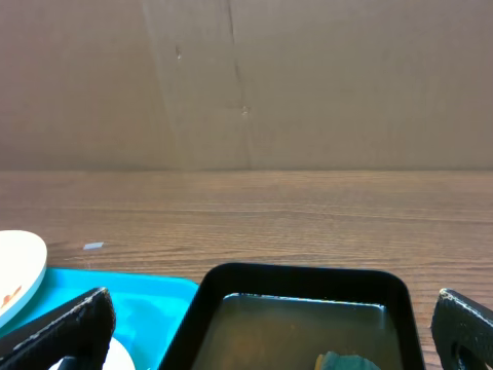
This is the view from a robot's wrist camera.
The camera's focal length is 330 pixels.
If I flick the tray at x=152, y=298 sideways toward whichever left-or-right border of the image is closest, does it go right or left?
left
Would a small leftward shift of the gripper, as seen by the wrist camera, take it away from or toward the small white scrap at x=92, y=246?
toward
